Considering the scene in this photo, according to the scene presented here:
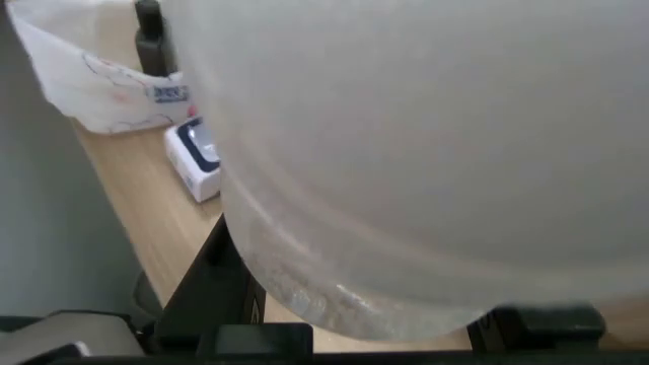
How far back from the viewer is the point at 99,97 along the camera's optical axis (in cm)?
41.6

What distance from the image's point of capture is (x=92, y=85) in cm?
40.2

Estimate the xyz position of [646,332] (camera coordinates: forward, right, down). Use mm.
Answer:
(370, 363, 170)

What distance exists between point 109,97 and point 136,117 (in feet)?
0.123

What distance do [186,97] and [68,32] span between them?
6.28 inches

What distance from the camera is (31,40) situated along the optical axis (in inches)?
15.01

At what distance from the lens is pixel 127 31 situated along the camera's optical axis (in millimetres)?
445

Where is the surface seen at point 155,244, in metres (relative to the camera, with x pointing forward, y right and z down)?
(0.385, -0.195, 0.074)

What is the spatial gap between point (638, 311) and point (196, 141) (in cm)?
55.0

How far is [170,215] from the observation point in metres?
0.409

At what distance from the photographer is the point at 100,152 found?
0.435 meters

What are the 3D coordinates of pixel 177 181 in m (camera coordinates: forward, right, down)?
(0.436, -0.190, 0.001)

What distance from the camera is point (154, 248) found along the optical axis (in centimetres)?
38.2

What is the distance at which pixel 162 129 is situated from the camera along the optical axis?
475 millimetres

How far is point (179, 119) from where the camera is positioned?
46.4 centimetres

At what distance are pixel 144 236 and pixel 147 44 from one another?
252 millimetres

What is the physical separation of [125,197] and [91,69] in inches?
6.09

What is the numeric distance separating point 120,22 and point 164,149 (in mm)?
173
